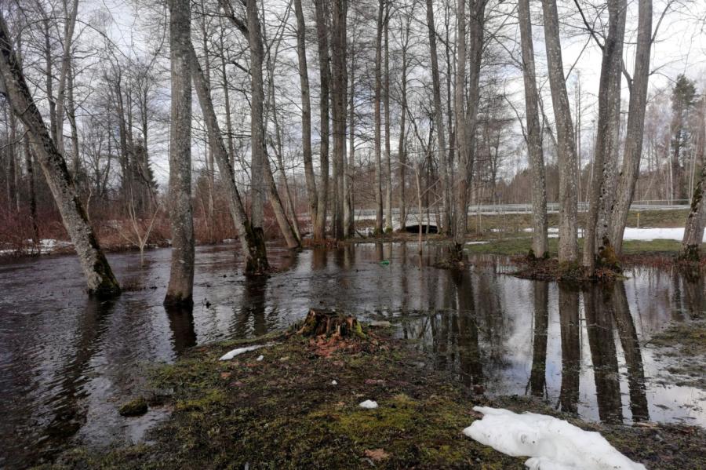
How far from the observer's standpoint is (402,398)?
316cm

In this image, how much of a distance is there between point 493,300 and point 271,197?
1163 centimetres

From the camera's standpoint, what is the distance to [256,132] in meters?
11.6

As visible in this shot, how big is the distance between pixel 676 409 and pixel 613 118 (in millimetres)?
9268

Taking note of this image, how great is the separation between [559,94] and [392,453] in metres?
9.13

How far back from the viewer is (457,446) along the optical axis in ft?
7.94

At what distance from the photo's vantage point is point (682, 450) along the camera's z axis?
95.9 inches

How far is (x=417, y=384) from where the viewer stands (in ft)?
11.6

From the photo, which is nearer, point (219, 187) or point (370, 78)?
point (370, 78)

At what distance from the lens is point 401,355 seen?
4422 mm

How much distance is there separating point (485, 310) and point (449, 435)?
4.48m

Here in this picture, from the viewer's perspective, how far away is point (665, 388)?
3.49 m

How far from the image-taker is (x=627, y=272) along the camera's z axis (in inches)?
389

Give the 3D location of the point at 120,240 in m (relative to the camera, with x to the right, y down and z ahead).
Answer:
(-11.47, 0.27, 19.31)

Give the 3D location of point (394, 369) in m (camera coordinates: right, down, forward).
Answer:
(0.41, 1.35, 3.93)

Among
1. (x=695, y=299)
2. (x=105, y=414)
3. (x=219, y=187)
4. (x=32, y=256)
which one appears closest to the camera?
(x=105, y=414)

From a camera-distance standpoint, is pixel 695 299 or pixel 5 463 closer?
pixel 5 463

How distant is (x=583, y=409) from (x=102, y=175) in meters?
45.3

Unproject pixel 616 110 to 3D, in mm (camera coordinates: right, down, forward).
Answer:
(6860, -3251, 10203)

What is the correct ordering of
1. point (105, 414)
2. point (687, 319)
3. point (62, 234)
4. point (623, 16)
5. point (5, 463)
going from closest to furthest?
point (5, 463)
point (105, 414)
point (687, 319)
point (623, 16)
point (62, 234)

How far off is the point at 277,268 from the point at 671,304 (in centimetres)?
953

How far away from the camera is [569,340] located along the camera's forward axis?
197 inches

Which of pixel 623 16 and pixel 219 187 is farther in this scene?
pixel 219 187
